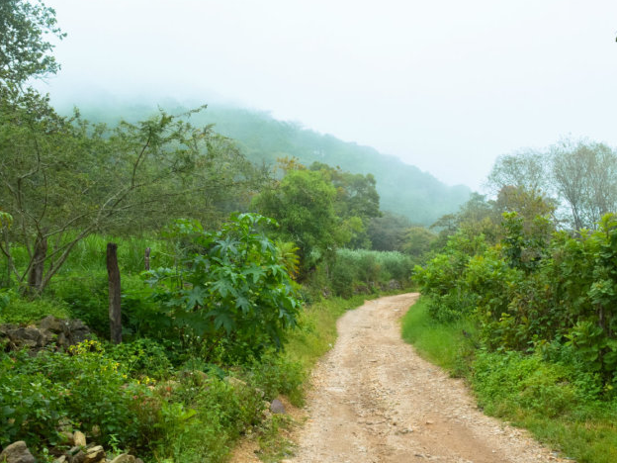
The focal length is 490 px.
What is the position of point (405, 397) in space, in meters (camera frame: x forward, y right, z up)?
(8.85, 1.73, -2.94)

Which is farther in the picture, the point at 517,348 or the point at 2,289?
the point at 517,348

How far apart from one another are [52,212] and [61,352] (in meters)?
3.19

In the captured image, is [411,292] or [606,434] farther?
[411,292]

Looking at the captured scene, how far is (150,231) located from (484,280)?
7.35 m

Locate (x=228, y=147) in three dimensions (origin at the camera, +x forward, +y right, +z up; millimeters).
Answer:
(17808, -2948, 3102)

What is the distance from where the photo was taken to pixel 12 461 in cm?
372

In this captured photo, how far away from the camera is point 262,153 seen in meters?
60.9

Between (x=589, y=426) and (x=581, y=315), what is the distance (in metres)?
2.39

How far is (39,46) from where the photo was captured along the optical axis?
1400cm

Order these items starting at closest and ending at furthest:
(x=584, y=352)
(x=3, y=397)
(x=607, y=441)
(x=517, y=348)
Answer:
(x=3, y=397), (x=607, y=441), (x=584, y=352), (x=517, y=348)

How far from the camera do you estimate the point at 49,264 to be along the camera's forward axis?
901 cm

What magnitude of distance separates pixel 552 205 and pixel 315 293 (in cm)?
1652

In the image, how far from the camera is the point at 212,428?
5124 mm

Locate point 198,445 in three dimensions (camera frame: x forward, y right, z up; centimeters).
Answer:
(489, -109, -210)

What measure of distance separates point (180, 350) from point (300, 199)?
1673 cm

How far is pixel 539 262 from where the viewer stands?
10061mm

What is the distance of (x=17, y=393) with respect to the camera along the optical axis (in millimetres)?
4142

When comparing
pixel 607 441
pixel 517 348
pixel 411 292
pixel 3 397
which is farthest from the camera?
pixel 411 292

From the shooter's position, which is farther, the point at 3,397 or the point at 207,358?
the point at 207,358

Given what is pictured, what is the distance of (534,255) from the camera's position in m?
10.2

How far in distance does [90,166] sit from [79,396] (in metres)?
4.86

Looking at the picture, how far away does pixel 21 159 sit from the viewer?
7331 millimetres
